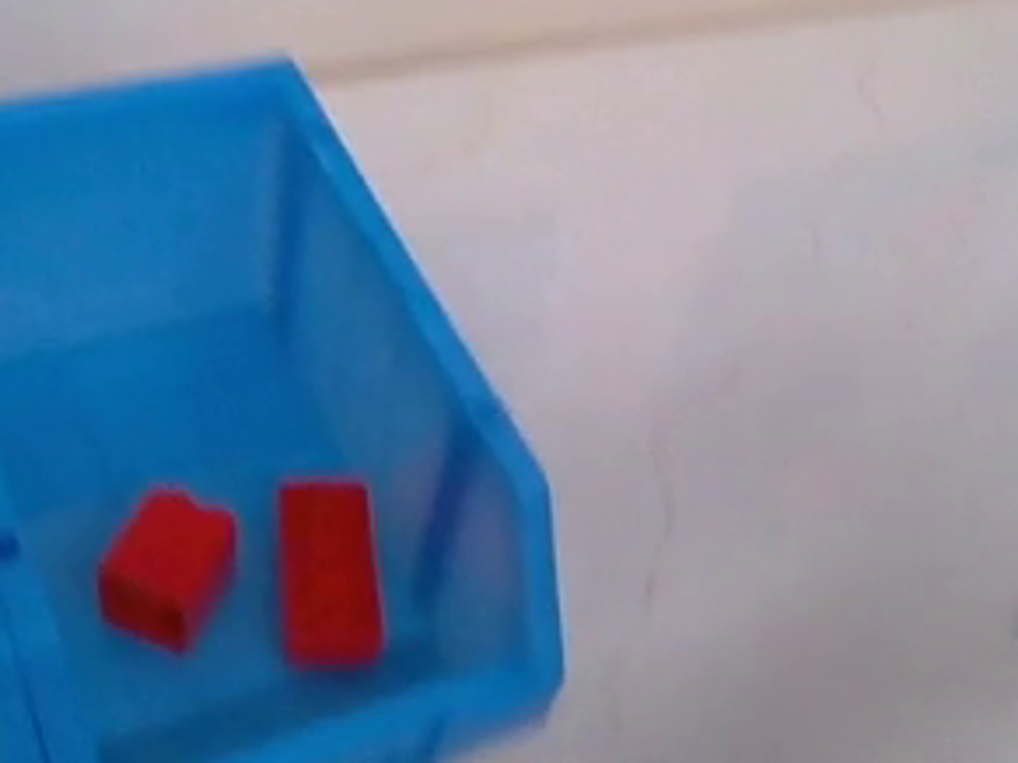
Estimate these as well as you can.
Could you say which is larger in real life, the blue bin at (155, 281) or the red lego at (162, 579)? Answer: blue bin
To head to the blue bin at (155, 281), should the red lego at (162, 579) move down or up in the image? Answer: up
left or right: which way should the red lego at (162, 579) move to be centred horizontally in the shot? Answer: right
